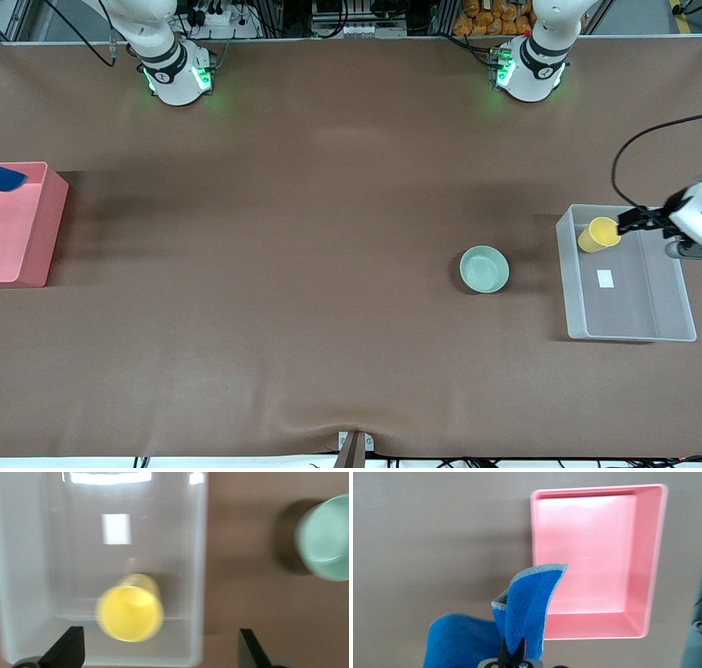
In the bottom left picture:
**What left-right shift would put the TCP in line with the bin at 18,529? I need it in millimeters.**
left 197

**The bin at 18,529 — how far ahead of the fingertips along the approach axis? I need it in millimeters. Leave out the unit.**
177

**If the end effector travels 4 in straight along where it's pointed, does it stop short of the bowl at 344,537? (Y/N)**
Y.

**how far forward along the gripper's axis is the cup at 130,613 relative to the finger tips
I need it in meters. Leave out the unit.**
0.201

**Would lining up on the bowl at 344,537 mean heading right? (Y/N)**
Y.

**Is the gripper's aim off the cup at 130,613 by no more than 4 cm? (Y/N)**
N.

